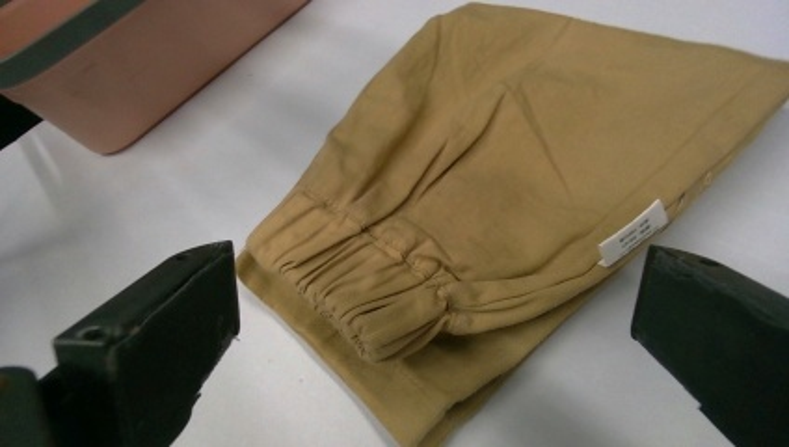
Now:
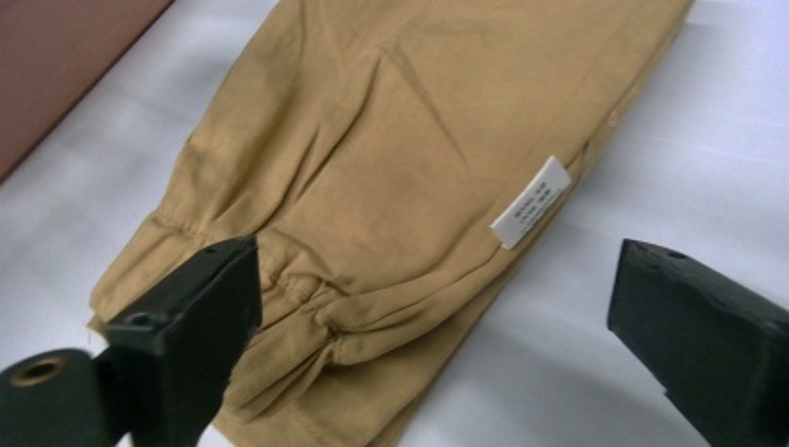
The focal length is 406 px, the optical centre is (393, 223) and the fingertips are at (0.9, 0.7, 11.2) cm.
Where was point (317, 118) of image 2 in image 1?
[445, 134]
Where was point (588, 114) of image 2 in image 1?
[688, 171]
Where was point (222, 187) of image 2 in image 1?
[362, 176]
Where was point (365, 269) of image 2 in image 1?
[480, 262]
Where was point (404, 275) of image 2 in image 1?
[510, 273]
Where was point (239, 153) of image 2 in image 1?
[377, 151]
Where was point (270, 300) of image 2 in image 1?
[400, 272]
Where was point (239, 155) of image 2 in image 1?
[377, 153]
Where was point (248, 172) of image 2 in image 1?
[381, 168]
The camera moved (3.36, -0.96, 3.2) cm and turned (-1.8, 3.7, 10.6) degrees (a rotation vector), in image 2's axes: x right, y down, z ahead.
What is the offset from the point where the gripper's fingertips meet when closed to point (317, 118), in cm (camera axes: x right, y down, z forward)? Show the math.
In image 1: (445, 134)
Lens distortion: small
With the camera's turn undone = (445, 134) rotated by (1.8, -3.7, -10.6) degrees = (401, 115)
Parallax in x = 401 - 317 = 84 px
Pixels from centre = 401 - 393 = 8 px
Depth = (focal length * move right - pixels from centre * move ahead) / parallax = (406 * 3.36 - 8 * 3.2) / 84 = (1364.16 - 25.6) / 84 = 1338.56 / 84 = 15.9 cm
Right of the camera = (x - centre x) * depth / focal length = (317 - 393) * 15.9 / 406 = -3.0 cm
Down from the camera = (y - centre y) * depth / focal length = (118 - 223) * 15.9 / 406 = -4.1 cm
Offset = (right, down, depth) - fingertips = (-3.0, -4.1, 15.9) - (0.9, 0.7, 11.2) = (-3.9, -4.8, 4.7) cm
Between the fingers? no
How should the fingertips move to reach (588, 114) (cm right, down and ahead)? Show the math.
In image 1: (688, 171)
Lens distortion: small
With the camera's turn undone = (688, 171) rotated by (1.8, -3.7, -10.6) degrees = (637, 111)
Parallax in x = 637 - 588 = 49 px
Pixels from centre = 637 - 393 = 244 px
Depth = (focal length * move right - pixels from centre * move ahead) / parallax = (406 * 3.36 - 244 * 3.2) / 49 = (1364.16 - 780.8) / 49 = 583.36 / 49 = 11.9 cm
Right of the camera = (x - centre x) * depth / focal length = (588 - 393) * 11.9 / 406 = 5.7 cm
Down from the camera = (y - centre y) * depth / focal length = (114 - 223) * 11.9 / 406 = -3.2 cm
Offset = (right, down, depth) - fingertips = (5.7, -3.2, 11.9) - (0.9, 0.7, 11.2) = (4.8, -3.9, 0.7) cm
Between the fingers? no
